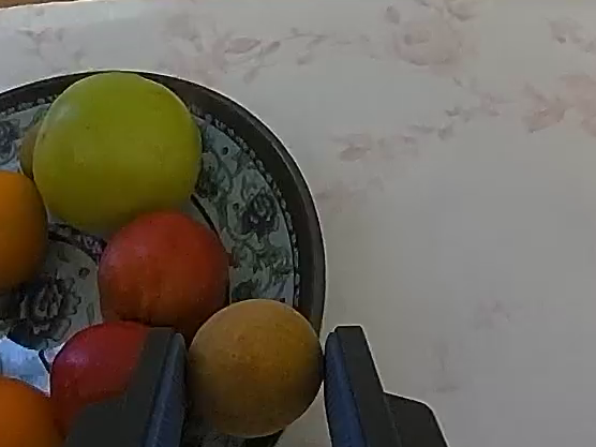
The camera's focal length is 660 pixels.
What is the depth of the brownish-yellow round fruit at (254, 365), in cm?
12.1
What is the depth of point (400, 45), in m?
0.230
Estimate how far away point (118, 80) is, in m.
0.167
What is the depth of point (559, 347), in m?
0.142
